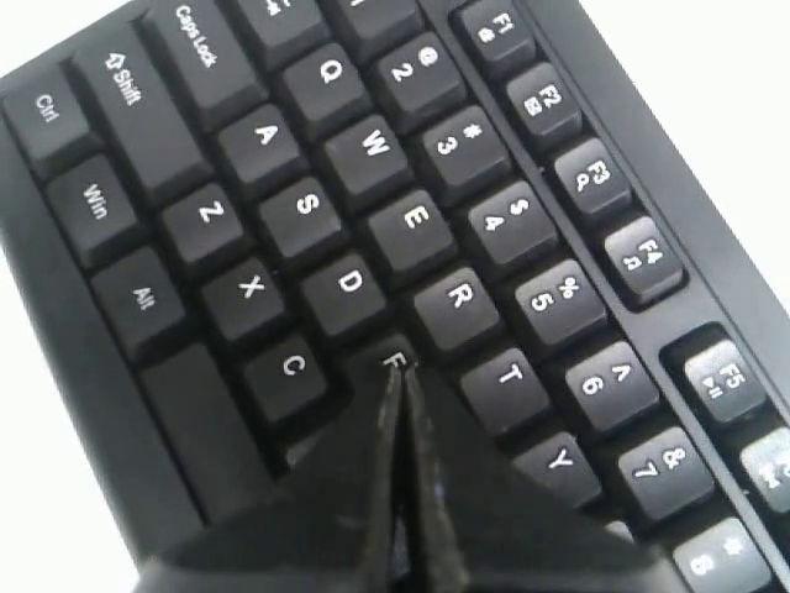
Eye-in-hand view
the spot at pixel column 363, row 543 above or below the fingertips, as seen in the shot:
below
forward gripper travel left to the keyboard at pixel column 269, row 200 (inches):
1
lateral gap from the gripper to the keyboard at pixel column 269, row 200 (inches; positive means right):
-1
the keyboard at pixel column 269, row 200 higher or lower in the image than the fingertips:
higher
